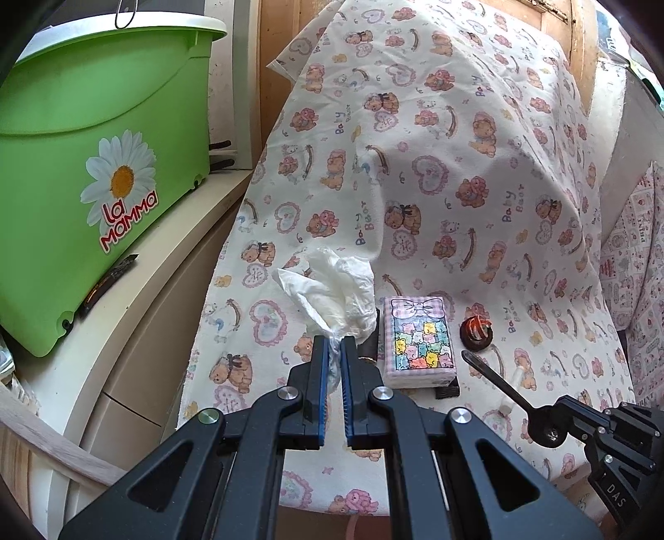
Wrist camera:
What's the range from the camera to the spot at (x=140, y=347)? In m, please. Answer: 0.208 m
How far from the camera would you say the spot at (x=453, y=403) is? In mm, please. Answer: 167 mm
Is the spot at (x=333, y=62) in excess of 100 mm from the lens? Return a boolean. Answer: true
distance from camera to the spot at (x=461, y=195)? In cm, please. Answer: 20.1 cm
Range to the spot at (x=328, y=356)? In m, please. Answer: 0.110 m
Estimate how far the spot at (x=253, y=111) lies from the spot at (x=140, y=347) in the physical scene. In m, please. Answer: 0.376 m
